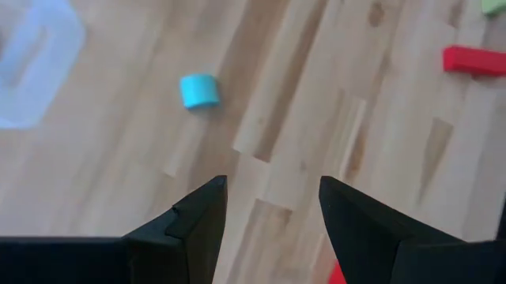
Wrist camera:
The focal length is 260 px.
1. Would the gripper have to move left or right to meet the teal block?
Left.
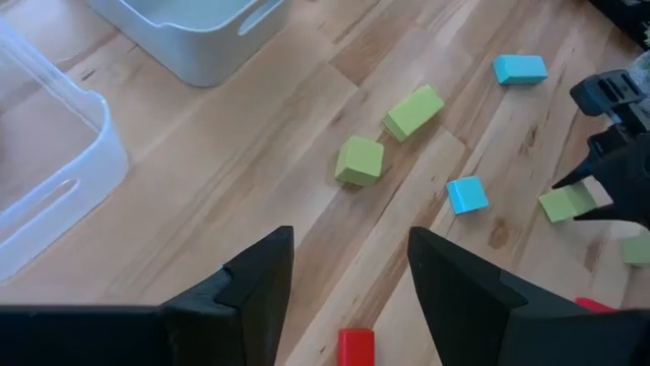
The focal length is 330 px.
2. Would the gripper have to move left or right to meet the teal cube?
Right.
